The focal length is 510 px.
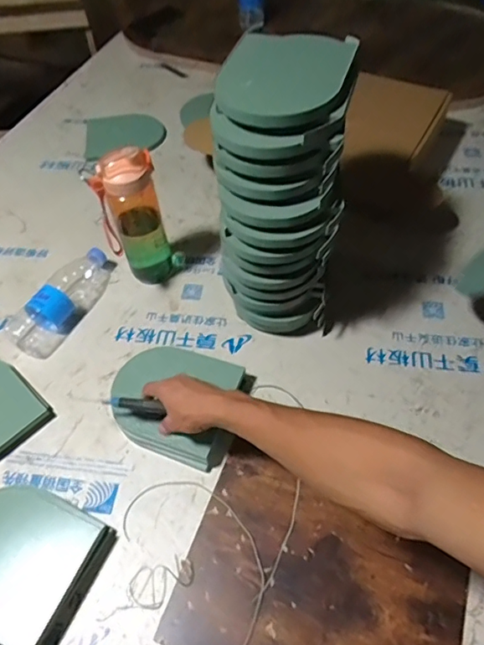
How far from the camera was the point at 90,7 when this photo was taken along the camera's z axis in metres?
2.205

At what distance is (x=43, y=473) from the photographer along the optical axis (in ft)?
2.292

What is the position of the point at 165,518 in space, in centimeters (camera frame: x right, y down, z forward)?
(-9.9, 25.3, 65.6)

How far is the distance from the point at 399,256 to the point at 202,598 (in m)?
0.603

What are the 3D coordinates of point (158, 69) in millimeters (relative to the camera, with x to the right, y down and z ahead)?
(-213, -646, 1299)

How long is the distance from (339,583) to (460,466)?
12.03 inches

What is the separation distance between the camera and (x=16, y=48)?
2.239 meters

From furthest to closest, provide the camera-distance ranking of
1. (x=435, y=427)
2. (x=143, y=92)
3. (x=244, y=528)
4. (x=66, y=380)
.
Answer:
(x=143, y=92) → (x=66, y=380) → (x=435, y=427) → (x=244, y=528)

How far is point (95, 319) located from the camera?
85.1cm

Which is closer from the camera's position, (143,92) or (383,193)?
(383,193)

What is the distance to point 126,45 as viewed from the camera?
1.338 m

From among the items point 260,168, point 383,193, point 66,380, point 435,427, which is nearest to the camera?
point 260,168

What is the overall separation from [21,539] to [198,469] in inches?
9.19

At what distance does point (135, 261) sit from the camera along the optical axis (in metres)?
0.848

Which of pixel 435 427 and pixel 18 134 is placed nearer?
pixel 435 427

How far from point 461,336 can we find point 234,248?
1.340ft

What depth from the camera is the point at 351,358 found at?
78.2 cm

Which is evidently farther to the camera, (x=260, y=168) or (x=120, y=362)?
(x=120, y=362)

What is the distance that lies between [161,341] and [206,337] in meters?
0.074

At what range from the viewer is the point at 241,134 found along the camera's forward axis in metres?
0.556

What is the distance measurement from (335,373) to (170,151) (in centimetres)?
62.3

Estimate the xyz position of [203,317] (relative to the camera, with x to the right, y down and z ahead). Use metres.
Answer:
(-0.064, -0.008, 0.840)

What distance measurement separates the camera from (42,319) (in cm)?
82.2
